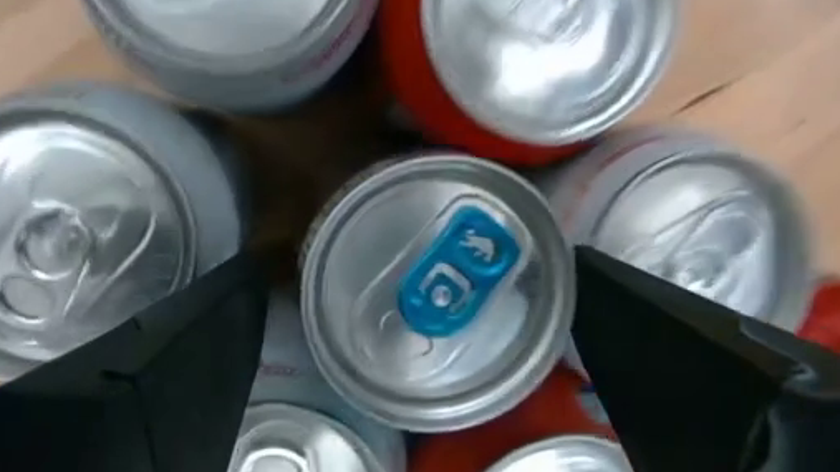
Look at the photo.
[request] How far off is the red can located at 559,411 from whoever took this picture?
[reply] The red can located at 559,411 sits about 11.9 cm away.
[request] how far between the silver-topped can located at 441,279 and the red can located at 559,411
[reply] They're about 5.1 cm apart.
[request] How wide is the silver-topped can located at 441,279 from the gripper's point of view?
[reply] About 5.0 cm, judging by the image.
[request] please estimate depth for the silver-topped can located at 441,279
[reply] Estimated at 9.5 cm.
